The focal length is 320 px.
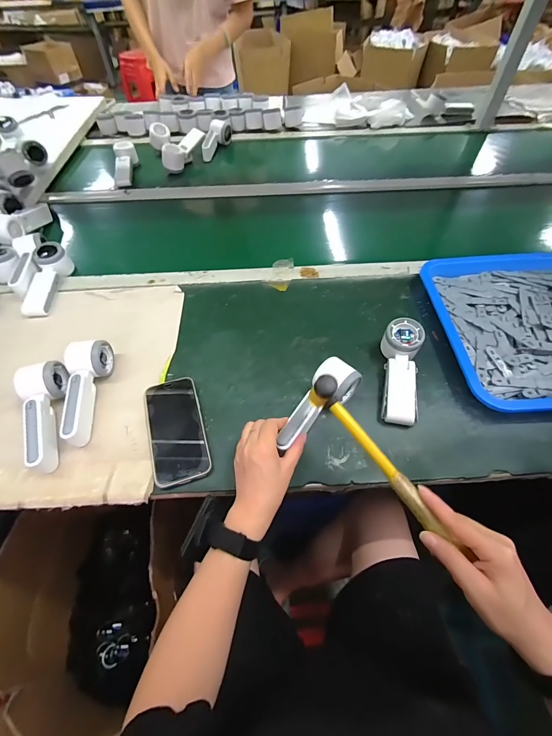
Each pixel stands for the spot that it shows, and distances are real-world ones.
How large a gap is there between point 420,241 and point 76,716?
1.888m

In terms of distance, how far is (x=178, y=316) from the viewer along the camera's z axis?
610mm

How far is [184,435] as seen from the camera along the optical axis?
1.519ft

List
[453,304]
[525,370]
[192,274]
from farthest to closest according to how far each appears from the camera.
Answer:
[192,274]
[453,304]
[525,370]

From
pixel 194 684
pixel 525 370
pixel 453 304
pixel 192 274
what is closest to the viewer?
pixel 194 684

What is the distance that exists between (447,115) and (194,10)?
0.983 metres

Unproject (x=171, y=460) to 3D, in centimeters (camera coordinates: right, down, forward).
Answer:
(-14.4, 12.7, 44.3)

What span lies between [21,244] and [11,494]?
536 mm

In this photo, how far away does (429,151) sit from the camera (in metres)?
1.152

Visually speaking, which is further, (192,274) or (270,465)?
(192,274)

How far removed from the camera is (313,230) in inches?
73.31

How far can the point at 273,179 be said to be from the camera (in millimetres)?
1552

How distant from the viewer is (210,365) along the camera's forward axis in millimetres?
550

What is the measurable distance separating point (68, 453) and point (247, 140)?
115.8cm

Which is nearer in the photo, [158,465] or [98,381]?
[158,465]

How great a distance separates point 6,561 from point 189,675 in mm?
586

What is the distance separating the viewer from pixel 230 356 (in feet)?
1.846

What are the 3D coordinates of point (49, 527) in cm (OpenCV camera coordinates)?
(-53.2, 37.6, 75.7)

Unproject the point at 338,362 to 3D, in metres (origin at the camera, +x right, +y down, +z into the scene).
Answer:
(0.094, -0.008, 0.487)

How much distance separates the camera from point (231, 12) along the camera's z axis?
1181mm

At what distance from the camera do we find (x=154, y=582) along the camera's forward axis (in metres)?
0.615

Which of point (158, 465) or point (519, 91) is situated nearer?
point (158, 465)

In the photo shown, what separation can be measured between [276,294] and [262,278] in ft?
0.168
